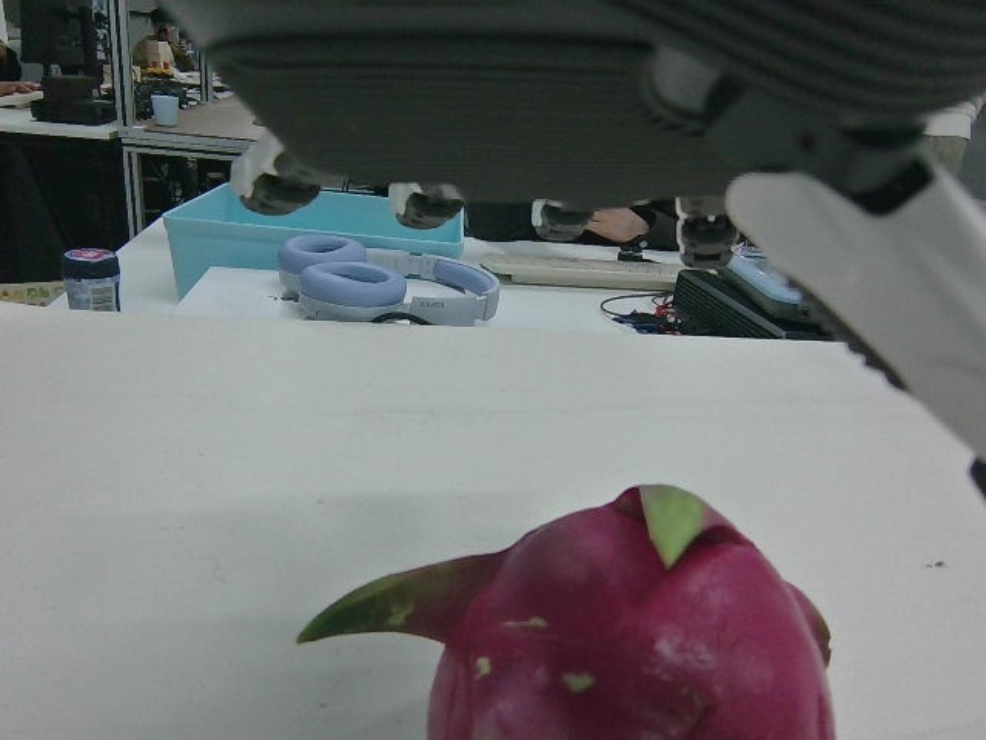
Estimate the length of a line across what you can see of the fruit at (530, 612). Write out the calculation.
True span: about 13.8 cm
Edges: (322, 612), (818, 612)
Span in pixels = 818 - 322 = 496 px
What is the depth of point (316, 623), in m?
0.181
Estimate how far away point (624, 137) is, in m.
0.088
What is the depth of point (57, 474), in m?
0.347
